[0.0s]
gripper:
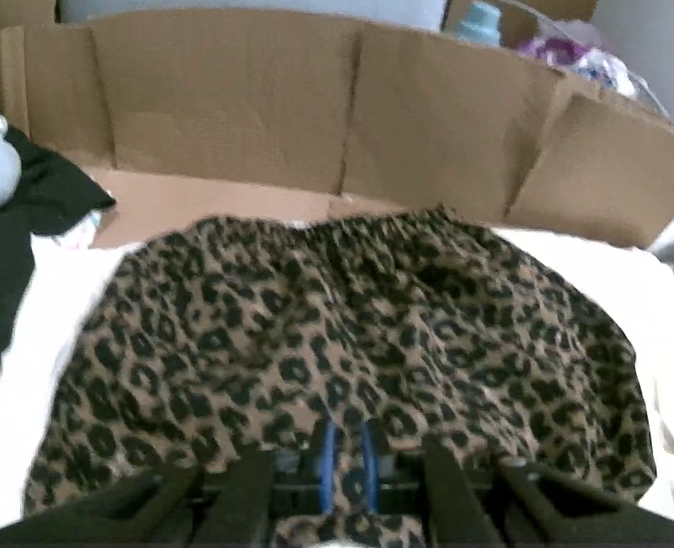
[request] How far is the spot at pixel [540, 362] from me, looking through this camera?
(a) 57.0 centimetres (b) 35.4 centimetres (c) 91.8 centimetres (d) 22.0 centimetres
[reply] b
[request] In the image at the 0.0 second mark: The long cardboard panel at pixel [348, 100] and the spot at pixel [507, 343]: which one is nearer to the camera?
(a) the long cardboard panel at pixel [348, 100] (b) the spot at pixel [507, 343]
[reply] b
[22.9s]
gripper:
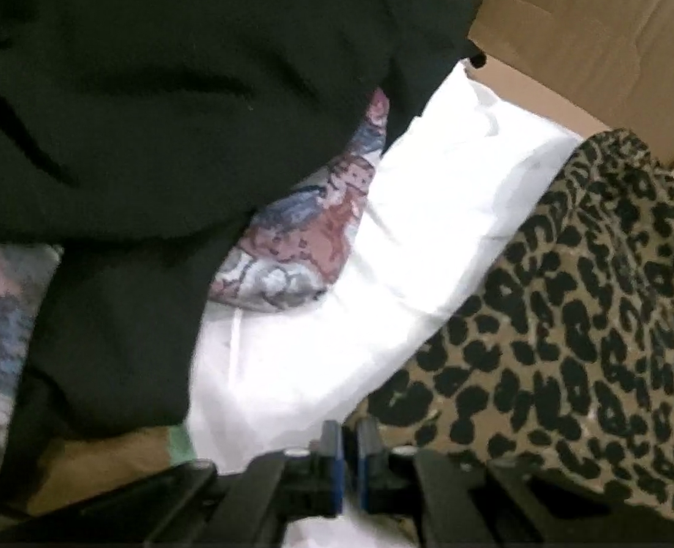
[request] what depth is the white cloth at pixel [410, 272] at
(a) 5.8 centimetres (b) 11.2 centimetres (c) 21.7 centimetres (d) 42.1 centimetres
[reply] c
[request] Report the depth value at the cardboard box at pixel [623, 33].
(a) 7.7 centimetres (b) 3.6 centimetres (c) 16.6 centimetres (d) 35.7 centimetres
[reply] d
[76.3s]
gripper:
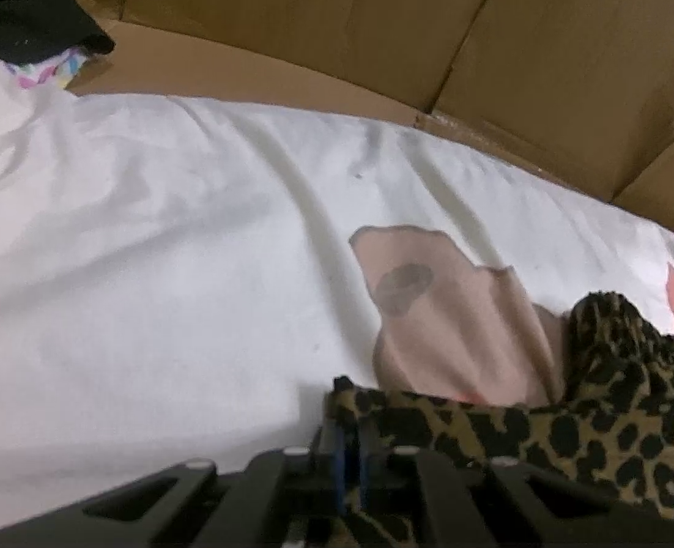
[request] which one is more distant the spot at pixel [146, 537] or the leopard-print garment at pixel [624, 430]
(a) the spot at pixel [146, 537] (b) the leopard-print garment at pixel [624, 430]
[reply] b
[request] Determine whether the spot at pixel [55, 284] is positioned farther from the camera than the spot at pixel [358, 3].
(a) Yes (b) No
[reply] b
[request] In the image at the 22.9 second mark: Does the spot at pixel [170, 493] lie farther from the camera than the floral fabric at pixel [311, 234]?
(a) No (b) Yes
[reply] a
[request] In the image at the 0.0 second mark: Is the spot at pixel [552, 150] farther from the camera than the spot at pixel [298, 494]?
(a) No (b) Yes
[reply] b
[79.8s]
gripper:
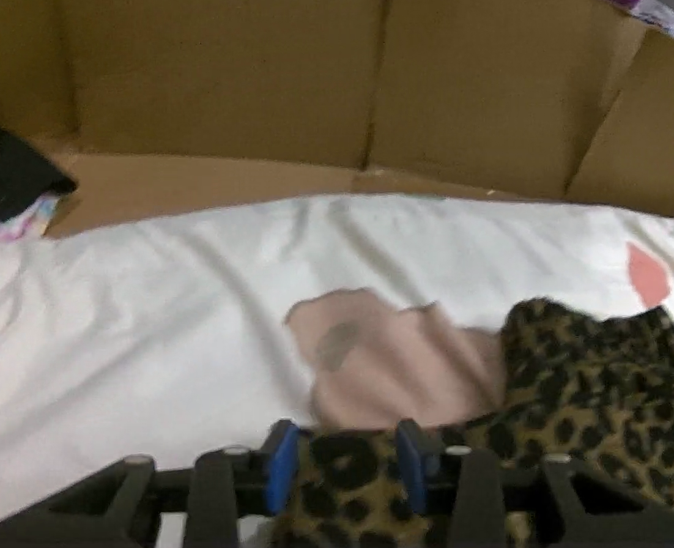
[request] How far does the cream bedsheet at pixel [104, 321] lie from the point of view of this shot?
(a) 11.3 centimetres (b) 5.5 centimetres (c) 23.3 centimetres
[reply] c
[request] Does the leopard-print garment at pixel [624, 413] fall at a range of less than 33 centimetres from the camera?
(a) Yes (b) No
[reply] a
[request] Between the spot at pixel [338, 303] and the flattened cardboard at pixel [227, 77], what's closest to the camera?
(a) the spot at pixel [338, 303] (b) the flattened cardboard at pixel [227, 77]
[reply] a
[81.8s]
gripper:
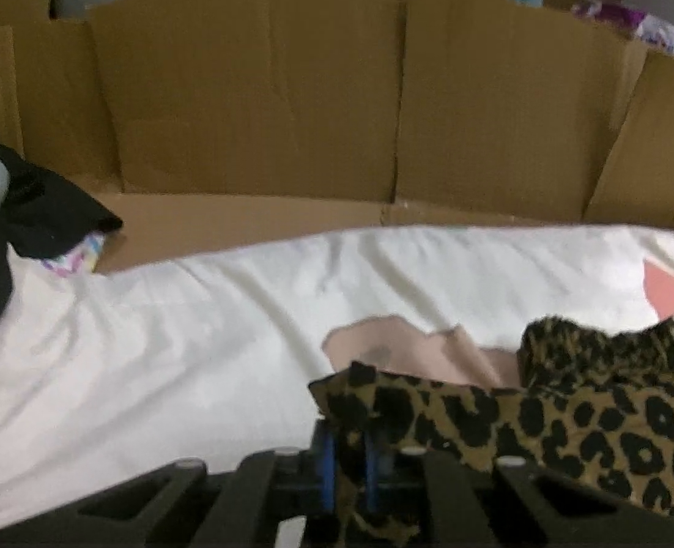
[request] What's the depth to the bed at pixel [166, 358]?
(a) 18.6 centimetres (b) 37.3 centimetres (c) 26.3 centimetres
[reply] c
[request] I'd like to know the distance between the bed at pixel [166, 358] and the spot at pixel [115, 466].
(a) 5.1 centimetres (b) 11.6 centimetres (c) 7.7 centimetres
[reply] c
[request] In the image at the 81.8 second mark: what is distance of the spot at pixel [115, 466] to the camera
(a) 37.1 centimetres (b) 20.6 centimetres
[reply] b
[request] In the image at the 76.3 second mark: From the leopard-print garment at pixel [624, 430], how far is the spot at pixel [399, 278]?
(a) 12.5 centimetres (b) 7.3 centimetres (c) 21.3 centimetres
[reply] a
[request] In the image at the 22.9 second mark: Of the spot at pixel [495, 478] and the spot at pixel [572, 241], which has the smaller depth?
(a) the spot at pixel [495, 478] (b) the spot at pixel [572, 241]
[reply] a
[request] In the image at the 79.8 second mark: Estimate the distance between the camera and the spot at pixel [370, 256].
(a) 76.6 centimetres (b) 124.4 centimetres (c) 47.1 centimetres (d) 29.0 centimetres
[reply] d
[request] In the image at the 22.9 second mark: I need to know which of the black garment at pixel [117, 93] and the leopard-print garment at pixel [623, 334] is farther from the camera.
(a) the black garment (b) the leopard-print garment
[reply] b
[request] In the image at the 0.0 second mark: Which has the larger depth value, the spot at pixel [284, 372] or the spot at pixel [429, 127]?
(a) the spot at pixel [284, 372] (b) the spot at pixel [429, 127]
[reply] b
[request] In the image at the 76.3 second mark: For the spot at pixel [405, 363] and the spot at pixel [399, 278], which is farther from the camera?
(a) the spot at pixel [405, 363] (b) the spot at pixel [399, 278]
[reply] b
